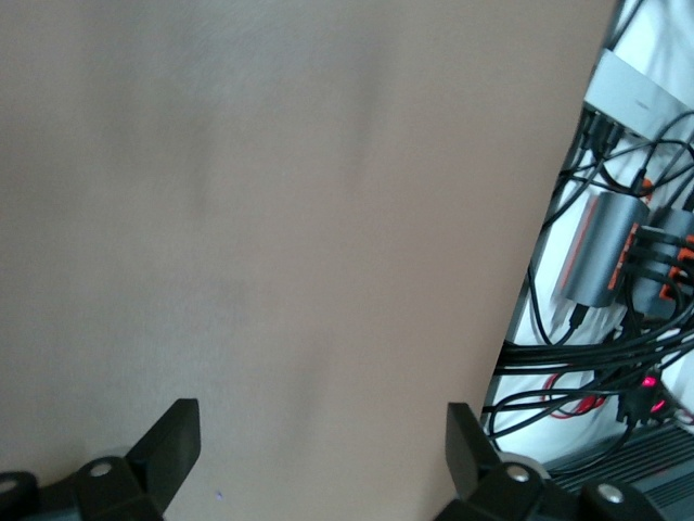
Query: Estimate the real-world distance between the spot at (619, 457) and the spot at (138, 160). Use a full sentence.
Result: A string stretched from the spot at (619, 457) to the spot at (138, 160) would measure 51.5 cm.
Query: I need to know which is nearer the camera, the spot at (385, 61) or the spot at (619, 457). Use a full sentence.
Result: Between the spot at (385, 61) and the spot at (619, 457), the lens is nearest to the spot at (385, 61).
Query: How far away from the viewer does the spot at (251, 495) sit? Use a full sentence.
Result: The camera depth at the spot at (251, 495) is 31.1 cm.
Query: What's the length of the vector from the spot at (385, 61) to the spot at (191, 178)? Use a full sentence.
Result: The distance of the spot at (385, 61) from the spot at (191, 178) is about 13.7 cm.
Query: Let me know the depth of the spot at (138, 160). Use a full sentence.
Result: The camera is separated from the spot at (138, 160) by 22.9 cm.
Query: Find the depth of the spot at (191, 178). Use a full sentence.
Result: The distance between the lens and the spot at (191, 178) is 24.0 cm.
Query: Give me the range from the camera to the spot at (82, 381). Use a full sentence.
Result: The estimated depth of the spot at (82, 381) from the camera is 25.1 cm.
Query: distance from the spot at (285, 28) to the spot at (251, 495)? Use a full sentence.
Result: The segment joining the spot at (285, 28) and the spot at (251, 495) has a length of 31.6 cm.
